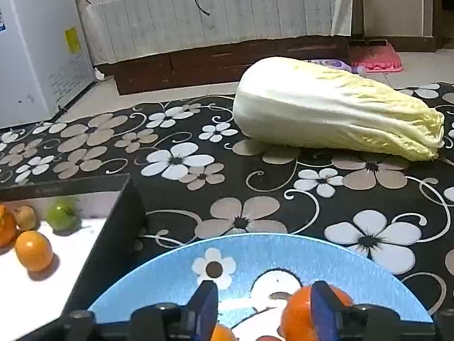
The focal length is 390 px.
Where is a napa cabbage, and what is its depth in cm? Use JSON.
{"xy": [336, 116], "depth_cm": 34.1}
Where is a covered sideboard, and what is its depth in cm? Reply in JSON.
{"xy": [226, 8], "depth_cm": 156.1}
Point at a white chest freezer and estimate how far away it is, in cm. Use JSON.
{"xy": [5, 55], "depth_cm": 150.5}
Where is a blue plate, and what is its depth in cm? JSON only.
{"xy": [258, 261], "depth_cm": 24.6}
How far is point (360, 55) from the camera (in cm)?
180.3
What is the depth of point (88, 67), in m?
2.043
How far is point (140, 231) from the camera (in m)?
0.318
